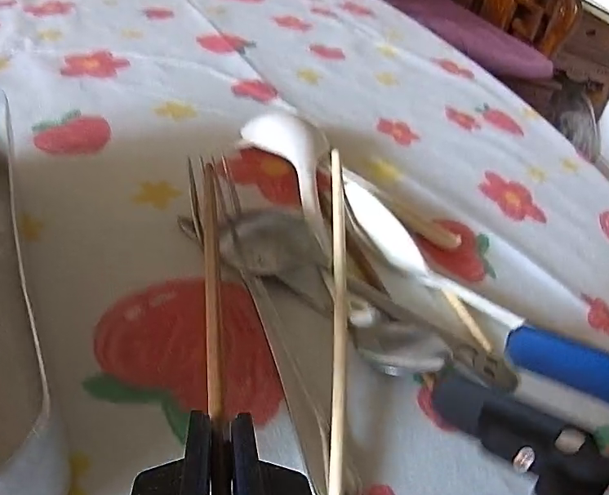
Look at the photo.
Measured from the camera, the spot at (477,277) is 27.4 cm away.
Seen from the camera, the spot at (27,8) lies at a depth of 43.5 cm.
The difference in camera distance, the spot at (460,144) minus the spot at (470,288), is 12.4 cm.
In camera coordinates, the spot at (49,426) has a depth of 10.9 cm.
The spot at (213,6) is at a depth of 50.8 cm.
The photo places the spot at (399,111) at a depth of 40.2 cm.
